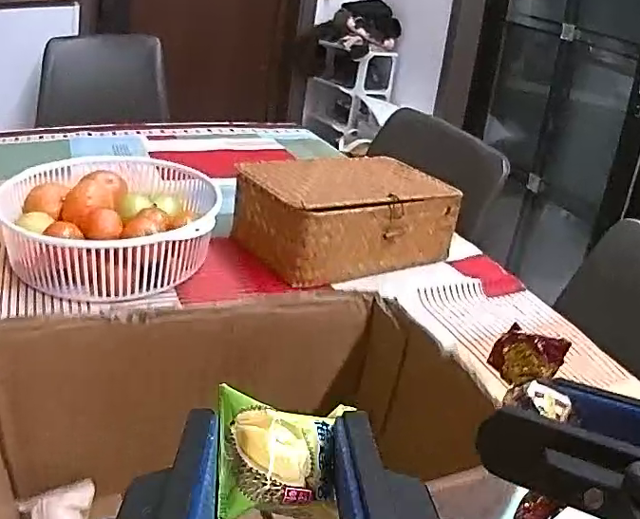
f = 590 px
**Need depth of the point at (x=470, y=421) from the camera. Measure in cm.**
27.0 cm

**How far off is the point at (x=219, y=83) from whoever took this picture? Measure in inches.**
97.9 in

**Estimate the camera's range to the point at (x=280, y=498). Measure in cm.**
11.1 cm

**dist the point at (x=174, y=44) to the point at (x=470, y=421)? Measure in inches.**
93.5 in

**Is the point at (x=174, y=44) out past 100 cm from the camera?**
yes

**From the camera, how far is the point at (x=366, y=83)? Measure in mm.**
2243 mm

